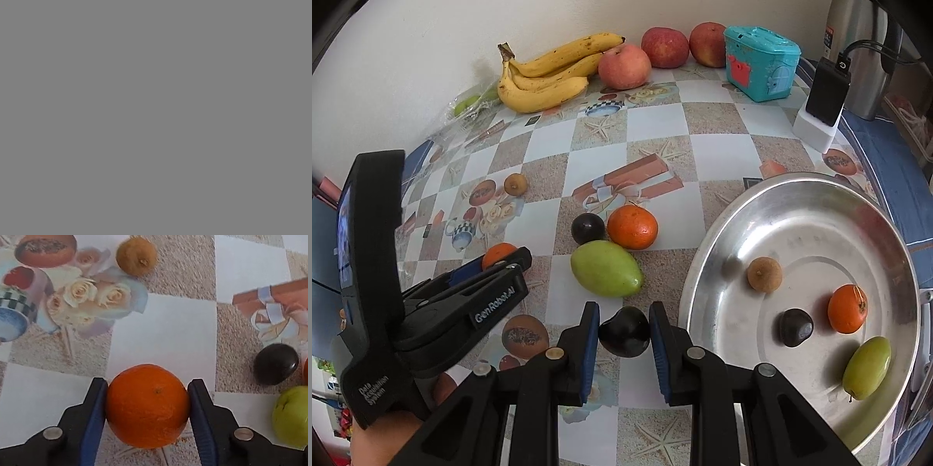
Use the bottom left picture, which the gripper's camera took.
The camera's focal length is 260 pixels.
| the round orange tangerine at <148, 405> aperture needed | 1.5 inches |
| depth of the patterned checkered table at <174, 256> | 7.3 inches |
| point-to-point distance the round orange tangerine at <148, 405>–the patterned checkered table at <174, 256> | 4.5 inches |
